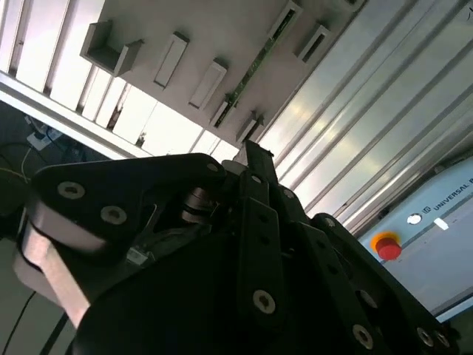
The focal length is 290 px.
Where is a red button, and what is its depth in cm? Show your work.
Pixel: (388, 249)
Endpoints: (379, 240), (396, 257)
Apparent size = √((396 − 379)² + (257 − 240)²) = 24 px
Real size ≈ 3.0 cm
Distance from the camera = focal length × real size ÷ apparent size = 290 × 3.0 ÷ 24 = 36.2 cm
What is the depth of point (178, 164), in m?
0.108
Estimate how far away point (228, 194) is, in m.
0.118
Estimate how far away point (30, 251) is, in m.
0.075
